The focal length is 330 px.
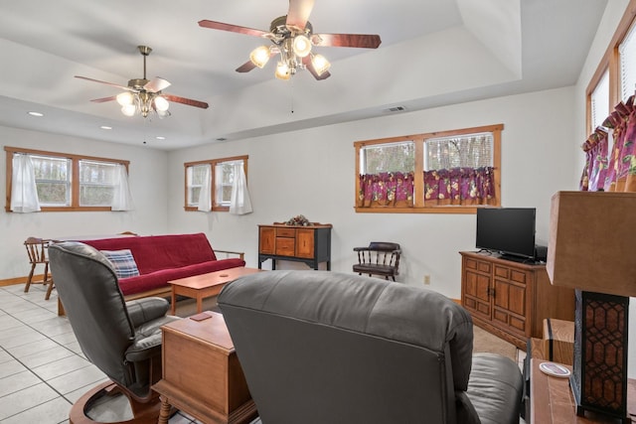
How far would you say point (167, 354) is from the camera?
1.53 meters

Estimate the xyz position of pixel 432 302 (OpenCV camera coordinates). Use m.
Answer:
(0.26, 0.21, 0.75)

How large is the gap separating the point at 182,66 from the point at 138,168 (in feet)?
12.0

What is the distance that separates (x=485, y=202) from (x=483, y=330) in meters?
1.51

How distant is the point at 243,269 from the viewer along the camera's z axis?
13.7ft

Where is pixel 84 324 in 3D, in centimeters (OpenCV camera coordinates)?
(-123, 59, 174)

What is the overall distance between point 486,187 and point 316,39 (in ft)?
8.75

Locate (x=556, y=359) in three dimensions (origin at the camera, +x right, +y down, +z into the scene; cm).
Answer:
(141, 87, 195)

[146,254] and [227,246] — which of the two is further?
[227,246]

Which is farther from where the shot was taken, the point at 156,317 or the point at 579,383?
the point at 156,317

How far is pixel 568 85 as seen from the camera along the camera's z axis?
3512 mm

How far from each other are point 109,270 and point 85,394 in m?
1.08

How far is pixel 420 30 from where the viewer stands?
11.9 feet

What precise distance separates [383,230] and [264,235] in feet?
6.39

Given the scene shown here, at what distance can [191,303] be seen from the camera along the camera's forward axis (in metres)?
4.30

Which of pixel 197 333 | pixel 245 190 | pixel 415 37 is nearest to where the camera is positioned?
pixel 197 333

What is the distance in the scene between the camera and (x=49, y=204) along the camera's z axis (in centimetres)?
591

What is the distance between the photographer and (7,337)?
10.4 ft

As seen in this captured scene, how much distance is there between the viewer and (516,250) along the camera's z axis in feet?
10.4

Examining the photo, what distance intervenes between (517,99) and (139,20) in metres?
4.17

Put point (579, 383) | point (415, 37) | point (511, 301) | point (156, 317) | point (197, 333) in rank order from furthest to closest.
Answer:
1. point (415, 37)
2. point (511, 301)
3. point (156, 317)
4. point (197, 333)
5. point (579, 383)

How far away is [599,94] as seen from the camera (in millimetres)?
2590

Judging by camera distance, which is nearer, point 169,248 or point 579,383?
point 579,383
